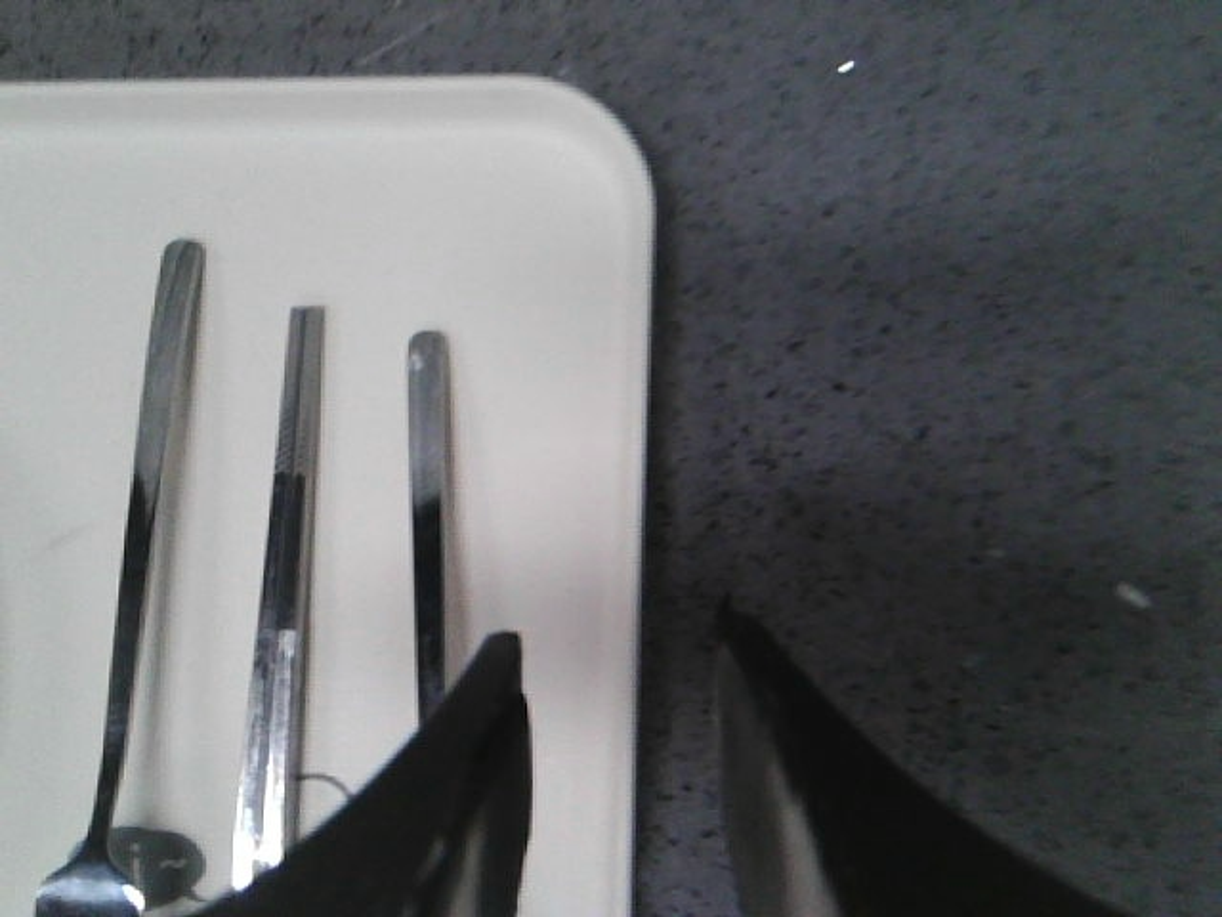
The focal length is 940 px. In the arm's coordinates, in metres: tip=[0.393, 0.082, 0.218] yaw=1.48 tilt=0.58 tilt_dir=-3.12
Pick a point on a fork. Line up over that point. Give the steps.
Fork: at (86, 887)
Where the gripper would land: (660, 669)
Gap right in the picture ≈ -0.121 m
Gap up in the picture ≈ -0.041 m
Picture right, in the arm's axes = (cos(yaw), sin(yaw)) = (cos(1.48), sin(1.48)) = (0.091, 0.996)
Picture up, in the arm's axes = (-sin(yaw), cos(yaw)) = (-0.996, 0.091)
Move = gap right · picture right + gap up · picture up = -0.121 · (0.091, 0.996) + (-0.041) · (-0.996, 0.091) = (0.030, -0.124) m
Goal = tip + move = (0.393, 0.082) + (0.030, -0.124) = (0.423, -0.042) m
Distance to move = √(0.030² + (-0.124)²) = 0.128 m
Already lined up (within 0.02 m)? 0.128 ≥ 0.02, so no
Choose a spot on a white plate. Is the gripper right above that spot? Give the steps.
White plate: at (478, 209)
Where the gripper would land: (660, 669)
Gap right in the picture ≈ -0.040 m
Gap up in the picture ≈ 0.110 m
Picture right, in the arm's axes = (cos(yaw), sin(yaw)) = (cos(1.48), sin(1.48)) = (0.091, 0.996)
Picture up, in the arm's axes = (-sin(yaw), cos(yaw)) = (-0.996, 0.091)
Move = gap right · picture right + gap up · picture up = -0.040 · (0.091, 0.996) + 0.110 · (-0.996, 0.091) = (-0.113, -0.030) m
Goal = tip + move = (0.393, 0.082) + (-0.113, -0.030) = (0.280, 0.052) m
Distance to move = √((-0.113)² + (-0.030)²) = 0.117 m
Lined up (within 0.02 m)? 0.117 ≥ 0.02, so no
